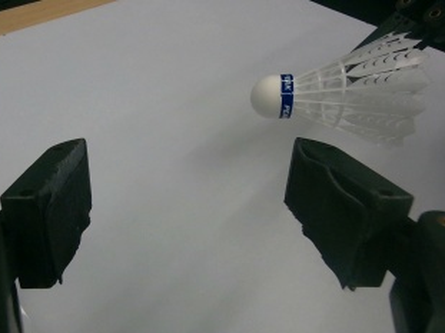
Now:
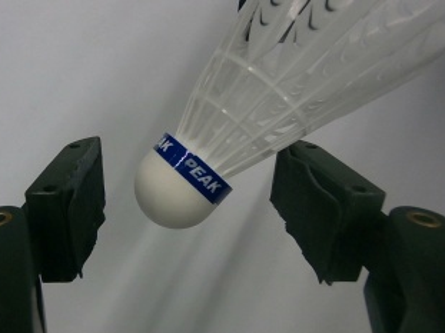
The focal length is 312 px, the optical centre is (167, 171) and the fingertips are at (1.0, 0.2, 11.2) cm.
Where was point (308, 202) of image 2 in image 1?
[328, 205]
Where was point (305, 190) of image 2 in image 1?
[325, 193]
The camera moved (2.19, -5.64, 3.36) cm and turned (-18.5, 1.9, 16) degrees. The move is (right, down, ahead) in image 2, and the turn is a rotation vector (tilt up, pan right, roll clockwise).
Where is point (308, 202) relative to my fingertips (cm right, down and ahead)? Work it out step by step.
In image 1: (328, 205)
Lens distortion: small
Corrected for the turn = (328, 205) rotated by (18.5, -1.9, -16) degrees = (310, 59)
Disparity in y = 59 - 202 = -143 px
Pixels from centre = 59 - 171 = -112 px
Depth = (focal length * move down - pixels from centre * move ahead) / disparity = (312 * (-5.64) - (-112) * 3.36) / (-143) = (-1759.68 - (-376.32)) / (-143) = -1383.36 / (-143) = 9.7 cm
Right of the camera = (x - centre x) * depth / focal length = (308 - 167) * 9.7 / 312 = 4.4 cm
Down from the camera = (y - centre y) * depth / focal length = (202 - 171) * 9.7 / 312 = 1.0 cm
Offset = (right, down, depth) - fingertips = (4.4, 1.0, 9.7) - (1.0, 0.2, 11.2) = (3.4, 0.8, -1.5) cm
Between the fingers? maybe
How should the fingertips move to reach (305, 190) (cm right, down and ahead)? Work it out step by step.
In image 1: (325, 193)
Lens distortion: small
Corrected for the turn = (325, 193) rotated by (18.5, -1.9, -16) degrees = (306, 47)
Disparity in y = 47 - 190 = -143 px
Pixels from centre = 47 - 171 = -124 px
Depth = (focal length * move down - pixels from centre * move ahead) / disparity = (312 * (-5.64) - (-124) * 3.36) / (-143) = (-1759.68 - (-416.64)) / (-143) = -1343.04 / (-143) = 9.4 cm
Right of the camera = (x - centre x) * depth / focal length = (305 - 167) * 9.4 / 312 = 4.2 cm
Down from the camera = (y - centre y) * depth / focal length = (190 - 171) * 9.4 / 312 = 0.6 cm
Offset = (right, down, depth) - fingertips = (4.2, 0.6, 9.4) - (1.0, 0.2, 11.2) = (3.2, 0.4, -1.8) cm
Between the fingers? maybe
